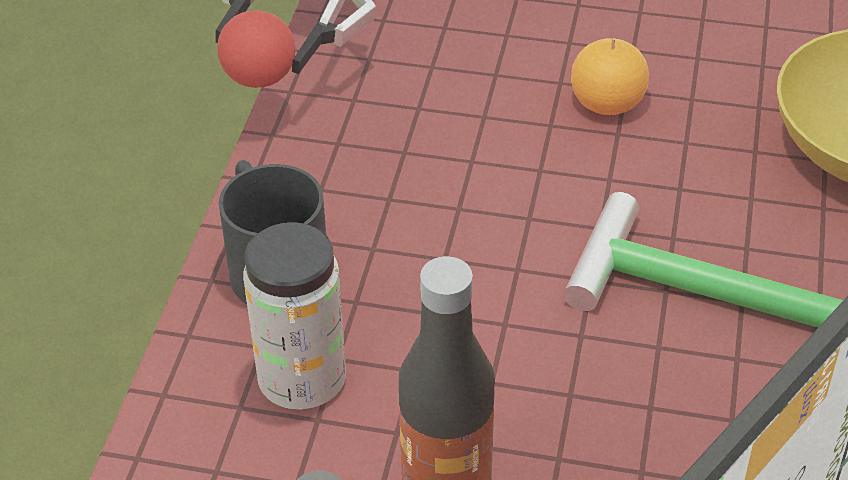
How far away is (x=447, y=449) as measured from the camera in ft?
3.135

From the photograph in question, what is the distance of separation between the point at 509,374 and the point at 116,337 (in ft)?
3.338

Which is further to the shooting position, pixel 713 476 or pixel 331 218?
pixel 331 218

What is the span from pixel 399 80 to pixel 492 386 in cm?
48.9

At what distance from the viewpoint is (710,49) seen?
4.581ft

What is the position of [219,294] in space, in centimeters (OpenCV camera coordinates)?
(-15.9, 4.2, 119.1)

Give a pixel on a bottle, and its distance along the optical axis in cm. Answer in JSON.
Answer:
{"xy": [446, 384], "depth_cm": 92.2}

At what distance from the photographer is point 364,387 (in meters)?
1.125

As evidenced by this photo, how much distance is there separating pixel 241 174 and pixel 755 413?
0.687 meters

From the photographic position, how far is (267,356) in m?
1.071

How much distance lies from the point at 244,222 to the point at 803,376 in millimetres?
706

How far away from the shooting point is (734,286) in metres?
1.160

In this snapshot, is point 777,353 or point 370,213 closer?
point 777,353

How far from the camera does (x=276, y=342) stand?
41.50 inches

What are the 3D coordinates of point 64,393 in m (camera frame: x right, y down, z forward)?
(-0.461, 0.197, 1.968)

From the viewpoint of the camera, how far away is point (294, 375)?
1.077 meters

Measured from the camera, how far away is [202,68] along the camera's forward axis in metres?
2.425

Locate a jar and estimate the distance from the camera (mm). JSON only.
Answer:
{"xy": [295, 315], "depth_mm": 1032}
